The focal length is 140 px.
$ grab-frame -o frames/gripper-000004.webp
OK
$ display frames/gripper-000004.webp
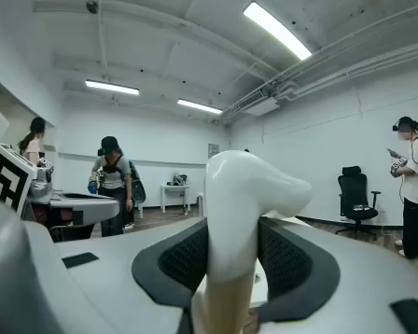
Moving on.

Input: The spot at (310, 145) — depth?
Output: Around 8.7ft
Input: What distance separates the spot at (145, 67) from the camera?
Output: Around 9.3ft
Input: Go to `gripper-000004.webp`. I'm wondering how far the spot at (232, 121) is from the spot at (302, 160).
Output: Around 10.8ft
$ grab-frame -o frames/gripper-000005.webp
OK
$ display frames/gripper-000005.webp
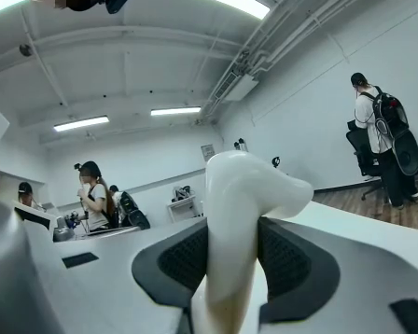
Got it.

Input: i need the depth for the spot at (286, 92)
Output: Around 8.1ft
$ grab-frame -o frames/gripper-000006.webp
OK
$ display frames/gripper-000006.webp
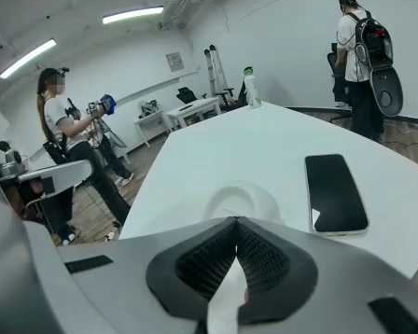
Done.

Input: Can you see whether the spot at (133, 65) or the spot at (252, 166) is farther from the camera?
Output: The spot at (133, 65)
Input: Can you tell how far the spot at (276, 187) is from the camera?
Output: Around 0.8ft
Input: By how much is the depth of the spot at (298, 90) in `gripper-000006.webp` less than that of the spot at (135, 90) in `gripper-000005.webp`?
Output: 2.9ft
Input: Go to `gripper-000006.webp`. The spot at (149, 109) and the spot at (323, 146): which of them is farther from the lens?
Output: The spot at (149, 109)
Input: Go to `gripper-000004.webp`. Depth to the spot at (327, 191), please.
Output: Around 7.5ft
